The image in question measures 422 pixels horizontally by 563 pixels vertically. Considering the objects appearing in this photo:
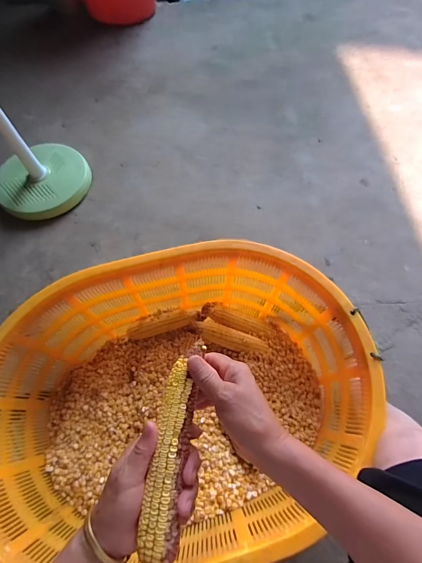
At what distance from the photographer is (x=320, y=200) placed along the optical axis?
1007 mm

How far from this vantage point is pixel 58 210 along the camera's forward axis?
984mm

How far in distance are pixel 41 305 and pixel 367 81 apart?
1.579 meters

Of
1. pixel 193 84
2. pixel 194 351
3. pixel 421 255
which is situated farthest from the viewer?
pixel 193 84

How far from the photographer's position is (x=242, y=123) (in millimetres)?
1187

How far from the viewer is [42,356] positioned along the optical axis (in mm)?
587

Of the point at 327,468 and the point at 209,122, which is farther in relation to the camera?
the point at 209,122

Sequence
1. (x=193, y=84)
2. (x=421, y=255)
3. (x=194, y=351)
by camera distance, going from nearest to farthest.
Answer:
1. (x=194, y=351)
2. (x=421, y=255)
3. (x=193, y=84)

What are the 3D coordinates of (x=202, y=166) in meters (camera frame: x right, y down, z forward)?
(-0.030, -0.419, 1.095)

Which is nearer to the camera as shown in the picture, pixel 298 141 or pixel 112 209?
pixel 112 209

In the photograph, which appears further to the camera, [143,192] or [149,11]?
[149,11]

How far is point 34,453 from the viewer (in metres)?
0.554

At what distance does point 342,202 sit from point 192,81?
0.880 metres

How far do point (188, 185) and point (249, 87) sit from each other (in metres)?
0.616

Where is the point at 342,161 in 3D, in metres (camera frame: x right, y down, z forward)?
(0.487, -0.442, 1.108)

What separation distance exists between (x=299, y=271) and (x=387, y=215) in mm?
646

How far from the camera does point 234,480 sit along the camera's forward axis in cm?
52.0

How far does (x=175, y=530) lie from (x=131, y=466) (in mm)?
72

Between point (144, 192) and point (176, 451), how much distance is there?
35.22 inches

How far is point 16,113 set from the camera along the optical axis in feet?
3.777

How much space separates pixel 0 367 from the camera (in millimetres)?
504

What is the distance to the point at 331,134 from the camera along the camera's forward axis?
3.826ft

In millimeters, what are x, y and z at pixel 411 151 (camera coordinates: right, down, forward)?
(771, -498, 1153)
